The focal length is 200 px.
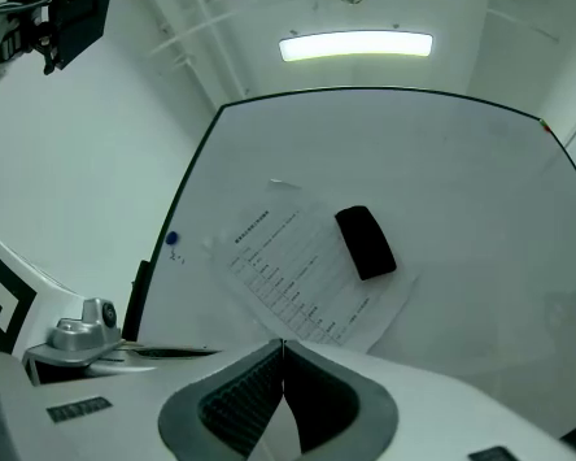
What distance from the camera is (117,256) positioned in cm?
110.4

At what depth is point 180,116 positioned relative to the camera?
1.744 m

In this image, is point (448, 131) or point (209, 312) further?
point (448, 131)

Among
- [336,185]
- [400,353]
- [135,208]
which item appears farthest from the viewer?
[135,208]

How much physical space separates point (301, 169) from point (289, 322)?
0.291 meters

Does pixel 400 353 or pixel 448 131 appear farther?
pixel 448 131

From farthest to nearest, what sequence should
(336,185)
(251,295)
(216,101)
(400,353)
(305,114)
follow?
(216,101)
(305,114)
(336,185)
(251,295)
(400,353)

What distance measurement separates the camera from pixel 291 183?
0.382 m

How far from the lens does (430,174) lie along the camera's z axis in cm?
33.8

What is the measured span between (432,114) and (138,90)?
2.180m

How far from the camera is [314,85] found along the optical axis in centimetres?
211.0

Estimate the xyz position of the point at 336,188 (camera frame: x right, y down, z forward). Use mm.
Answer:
(90, -78, 357)

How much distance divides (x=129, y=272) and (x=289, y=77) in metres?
2.593

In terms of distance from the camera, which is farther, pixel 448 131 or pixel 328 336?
pixel 448 131

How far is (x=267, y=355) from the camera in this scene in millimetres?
86

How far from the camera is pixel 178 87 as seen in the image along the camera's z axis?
5.583 feet

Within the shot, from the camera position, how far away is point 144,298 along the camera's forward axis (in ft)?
1.087

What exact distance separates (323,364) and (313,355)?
11 millimetres

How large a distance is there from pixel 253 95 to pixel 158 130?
1313mm

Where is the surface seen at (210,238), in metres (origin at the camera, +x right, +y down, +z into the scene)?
(-0.148, 0.014, 0.360)

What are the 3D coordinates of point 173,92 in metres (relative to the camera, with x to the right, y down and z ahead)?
(-1.186, -1.465, 1.648)

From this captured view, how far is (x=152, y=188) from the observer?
1.423 metres

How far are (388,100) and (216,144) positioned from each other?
0.502 meters
